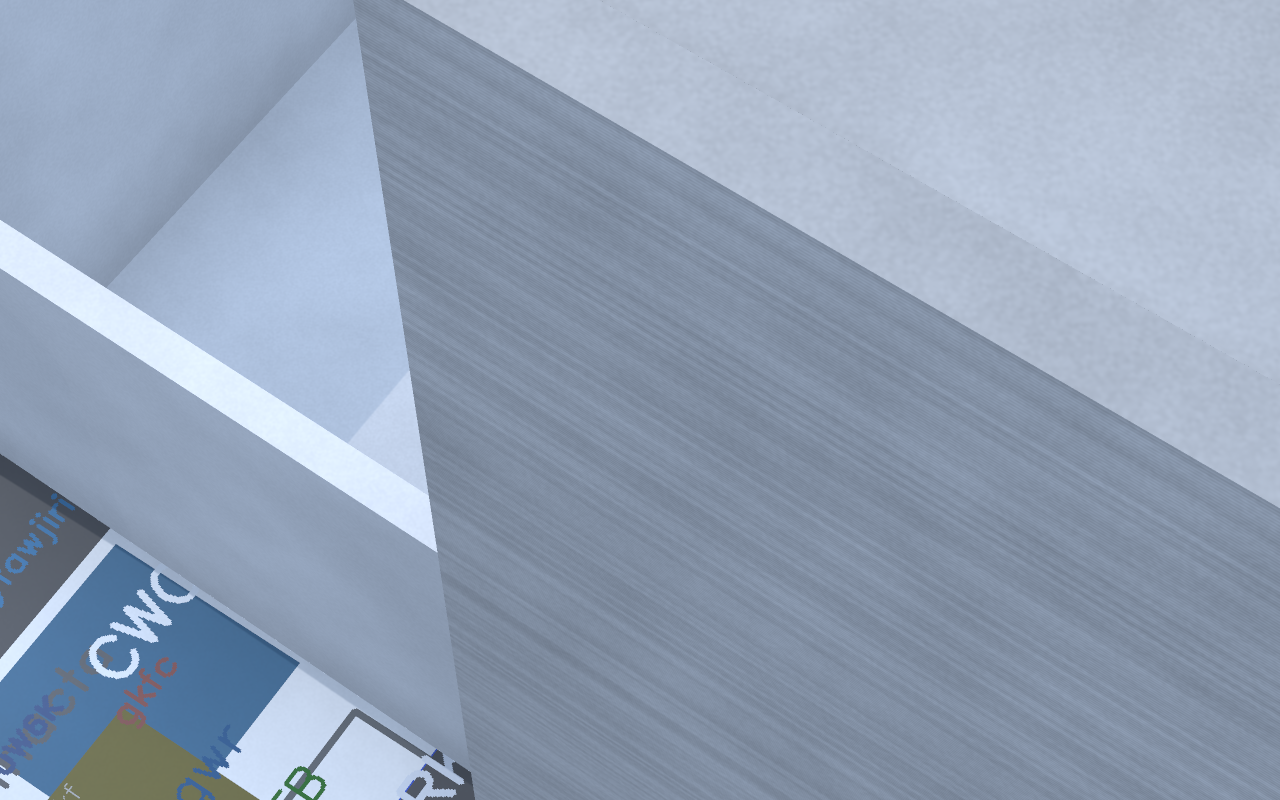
### Is pixel [1139, 777] farther from the camera than pixel [341, 260]? Reply YES or NO.
NO

### Is pixel [268, 219] farther from the camera than pixel [655, 213]? Reply YES or NO.
YES

### Is pixel [1015, 635] farther from the camera than pixel [763, 157]? Reply YES or NO.
YES

### Please tell me the depth of pixel [332, 289] as seen from the camera. Report lengths in centimeters. A rough figure will do. Use a full sentence.
The range from the camera to pixel [332, 289] is 58 cm.

### how far is pixel [655, 213] from pixel [341, 260] in real life
Report lengths in centimeters. A rough figure will do. Tell me briefly.
Straight-line distance, pixel [341, 260] to pixel [655, 213]: 35 cm.

### How far apart are pixel [332, 289] and pixel [1139, 777] in real space, point to point (centimeters)? A rough figure will do. Use a full sentence.
The distance from pixel [332, 289] to pixel [1139, 777] is 34 cm.

